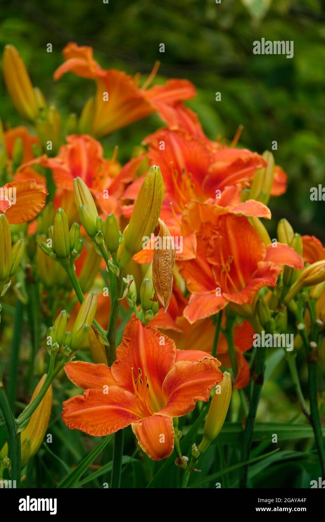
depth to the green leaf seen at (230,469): 67.4 centimeters
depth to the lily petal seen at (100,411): 65.1 centimeters
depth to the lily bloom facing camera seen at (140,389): 69.3 centimeters
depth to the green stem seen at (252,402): 73.9 centimeters
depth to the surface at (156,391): 70.4 centimeters
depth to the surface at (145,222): 68.5 centimeters
